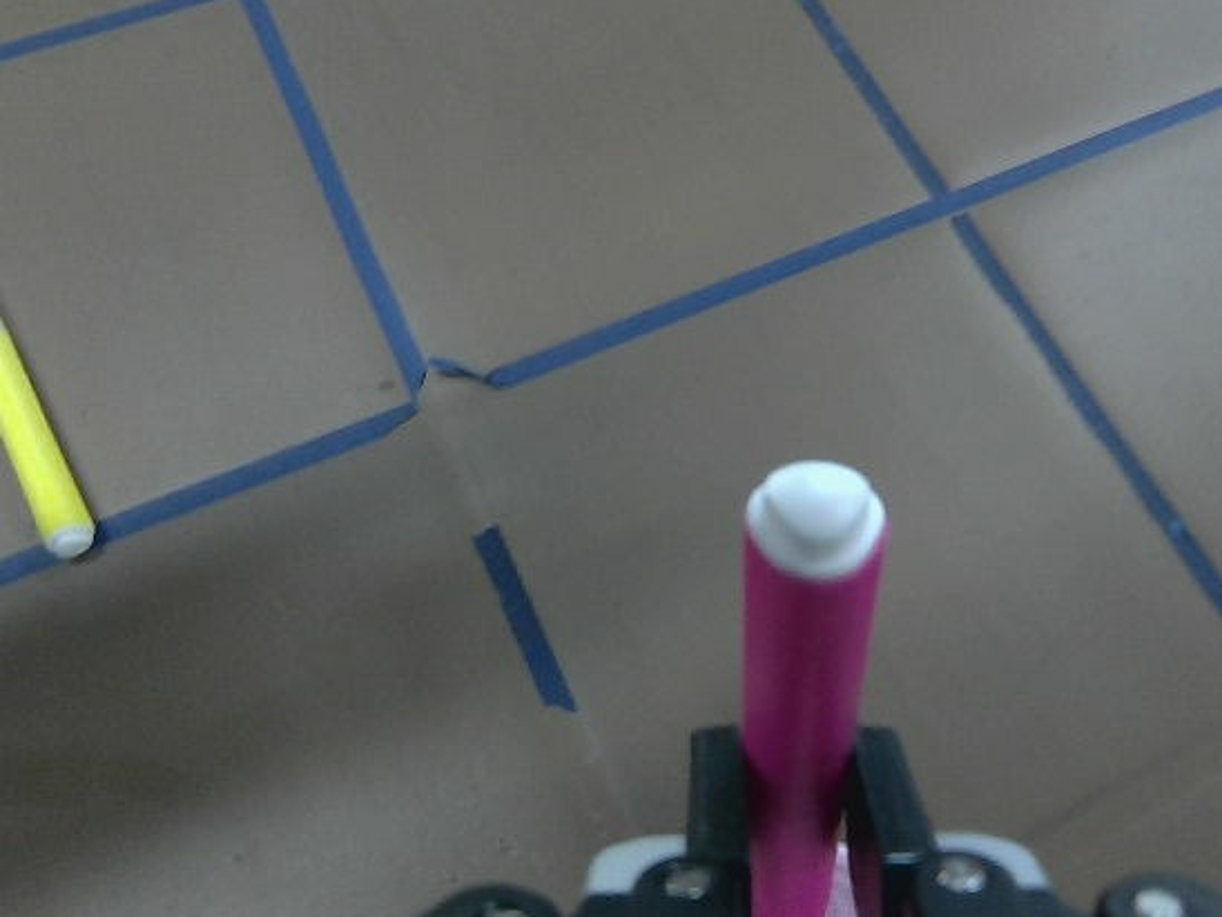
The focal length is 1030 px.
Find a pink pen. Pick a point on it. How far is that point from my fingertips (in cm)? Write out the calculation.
Where the fingertips would meet: pixel (796, 805), depth ≈ 16.0 cm
Pink pen: pixel (808, 717), depth ≈ 12.8 cm
Ahead = object depth - fingertip depth = 12.8 - 16.0 = -3.2 cm
Right of the fingertips ≈ -0.1 cm
Down from the fingertips ≈ -2.3 cm
Straight-line distance = sqrt(ahead^2 + right^2 + down^2) = sqrt((-3.2)^2 + (-0.1)^2 + (-2.3)^2) = 3.9 cm
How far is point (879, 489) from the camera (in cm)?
40.0
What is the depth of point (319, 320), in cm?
41.2
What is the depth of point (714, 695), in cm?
36.4
